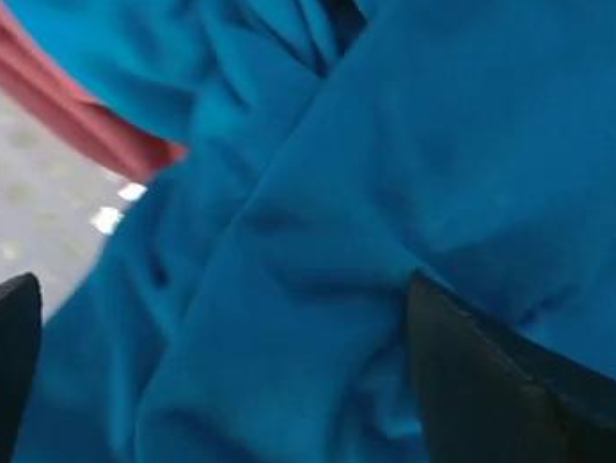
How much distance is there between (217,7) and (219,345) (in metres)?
0.074

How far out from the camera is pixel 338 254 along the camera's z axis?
14.3 centimetres

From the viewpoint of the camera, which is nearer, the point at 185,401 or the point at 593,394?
the point at 593,394

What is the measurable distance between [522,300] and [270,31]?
0.254 ft

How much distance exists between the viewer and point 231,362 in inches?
5.55

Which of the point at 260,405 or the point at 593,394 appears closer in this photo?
the point at 593,394

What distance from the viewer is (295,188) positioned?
14.0cm

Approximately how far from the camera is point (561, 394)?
87 millimetres

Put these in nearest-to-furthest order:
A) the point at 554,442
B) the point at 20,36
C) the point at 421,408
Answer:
the point at 554,442 → the point at 421,408 → the point at 20,36

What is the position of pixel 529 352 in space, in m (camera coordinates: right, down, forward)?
(0.031, 0.017, 0.104)

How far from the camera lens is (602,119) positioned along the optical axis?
0.445 ft

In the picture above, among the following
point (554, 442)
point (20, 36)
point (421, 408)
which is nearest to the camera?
point (554, 442)

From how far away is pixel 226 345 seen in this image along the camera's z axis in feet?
0.463

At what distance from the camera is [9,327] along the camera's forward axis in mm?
122

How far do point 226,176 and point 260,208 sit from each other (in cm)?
1.7

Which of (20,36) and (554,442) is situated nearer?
(554,442)

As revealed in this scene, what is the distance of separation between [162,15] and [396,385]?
9.7 centimetres

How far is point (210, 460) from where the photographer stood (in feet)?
0.453

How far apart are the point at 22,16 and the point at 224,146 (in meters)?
0.064

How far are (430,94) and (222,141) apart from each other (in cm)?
4.7

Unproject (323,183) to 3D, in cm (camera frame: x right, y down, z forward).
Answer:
(0.3, -1.0, 13.9)

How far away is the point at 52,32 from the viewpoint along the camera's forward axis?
6.53 inches

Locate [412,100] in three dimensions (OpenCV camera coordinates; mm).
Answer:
(20, -26, 137)
